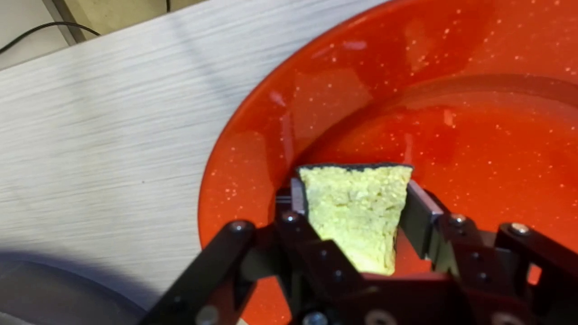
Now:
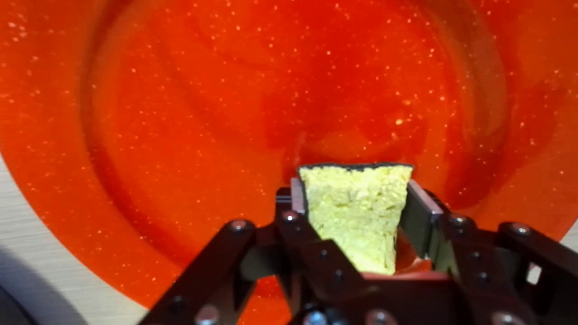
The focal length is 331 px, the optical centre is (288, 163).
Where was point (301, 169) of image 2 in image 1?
moved
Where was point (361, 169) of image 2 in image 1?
moved
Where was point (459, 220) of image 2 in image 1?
on the gripper
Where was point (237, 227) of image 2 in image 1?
on the gripper
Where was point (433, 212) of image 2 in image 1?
on the gripper
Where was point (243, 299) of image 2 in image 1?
on the gripper
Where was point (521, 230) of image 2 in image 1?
on the gripper
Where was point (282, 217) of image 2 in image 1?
on the gripper
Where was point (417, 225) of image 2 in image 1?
on the gripper
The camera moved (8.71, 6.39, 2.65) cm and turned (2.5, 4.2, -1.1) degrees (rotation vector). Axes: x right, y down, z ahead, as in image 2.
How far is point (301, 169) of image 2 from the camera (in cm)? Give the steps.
Same point in image 1: it moved, so can't triangulate
Estimated depth ≈ 15.0 cm
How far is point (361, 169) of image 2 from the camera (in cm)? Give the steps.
Same point in image 1: it moved, so can't triangulate
Estimated depth ≈ 14.7 cm
